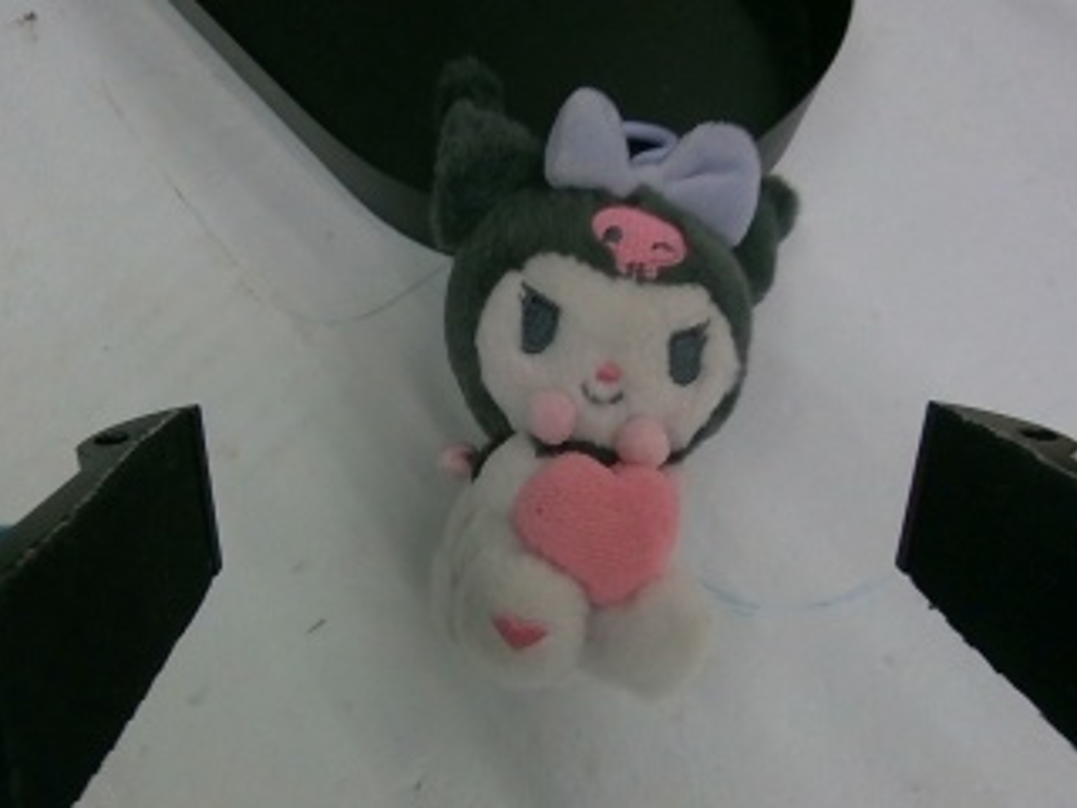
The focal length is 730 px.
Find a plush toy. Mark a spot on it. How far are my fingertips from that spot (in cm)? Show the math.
Where the fingertips would meet: pixel (536, 445), depth ≈ 11.2 cm
Plush toy: pixel (610, 244), depth ≈ 13.7 cm
Ahead = object depth - fingertip depth = 13.7 - 11.2 = 2.5 cm
Right of the fingertips ≈ 1.6 cm
Down from the fingertips ≈ -3.6 cm
Distance = √(ahead² + right² + down²) = √(2.5² + 1.6² + (-3.6)²) = 4.7 cm
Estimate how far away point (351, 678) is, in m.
0.170
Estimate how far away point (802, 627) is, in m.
0.165
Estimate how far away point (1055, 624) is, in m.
0.070
